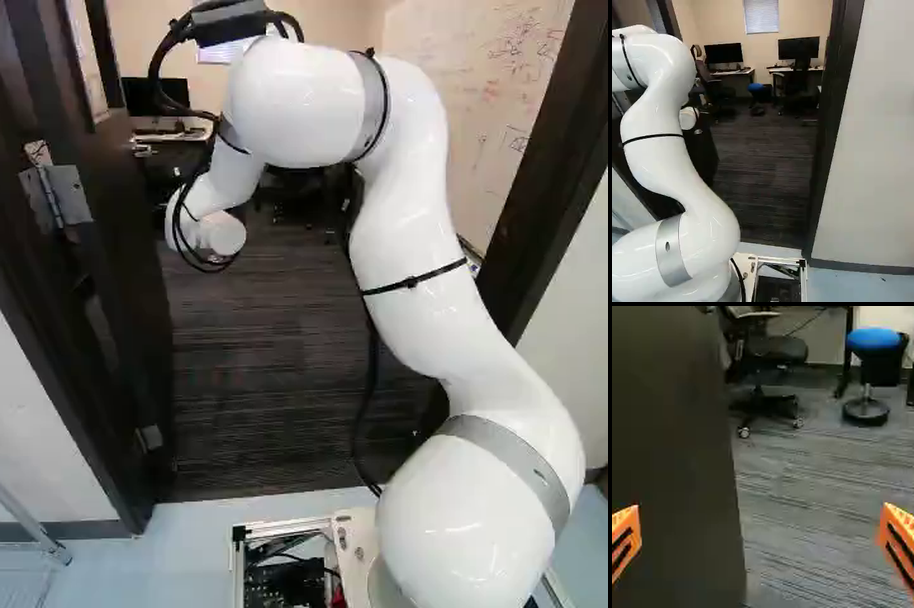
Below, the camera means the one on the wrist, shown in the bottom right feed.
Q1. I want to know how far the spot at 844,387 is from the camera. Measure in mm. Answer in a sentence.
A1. The camera sees the spot at 844,387 at a depth of 2719 mm.

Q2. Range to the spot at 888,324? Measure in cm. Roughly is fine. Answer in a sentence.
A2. The spot at 888,324 is at a depth of 266 cm.

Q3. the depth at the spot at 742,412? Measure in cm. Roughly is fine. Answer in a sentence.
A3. The estimated depth of the spot at 742,412 from the camera is 246 cm.

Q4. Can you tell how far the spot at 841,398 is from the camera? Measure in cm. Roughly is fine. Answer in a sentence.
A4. The spot at 841,398 sits 259 cm from the camera.

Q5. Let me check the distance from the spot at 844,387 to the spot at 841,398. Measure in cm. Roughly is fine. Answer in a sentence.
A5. A string stretched from the spot at 844,387 to the spot at 841,398 would measure 18 cm.

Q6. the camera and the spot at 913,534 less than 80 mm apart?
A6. No.

